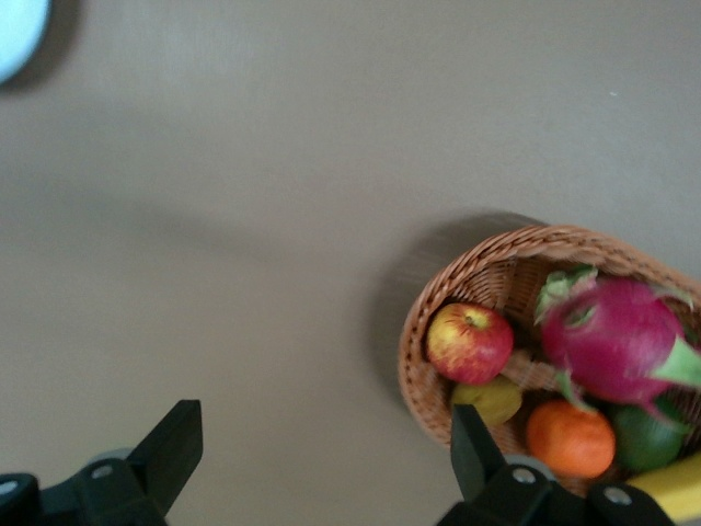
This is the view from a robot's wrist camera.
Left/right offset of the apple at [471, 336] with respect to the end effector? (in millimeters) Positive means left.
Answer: -108
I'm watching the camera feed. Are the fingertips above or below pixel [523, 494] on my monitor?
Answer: above
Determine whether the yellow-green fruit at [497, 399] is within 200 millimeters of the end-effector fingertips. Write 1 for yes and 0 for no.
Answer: 0
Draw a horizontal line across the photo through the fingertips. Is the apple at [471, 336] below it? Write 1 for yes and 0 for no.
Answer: 0
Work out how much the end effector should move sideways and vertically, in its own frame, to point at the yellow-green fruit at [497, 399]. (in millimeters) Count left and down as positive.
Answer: (-142, 78)
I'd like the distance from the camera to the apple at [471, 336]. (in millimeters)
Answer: 353
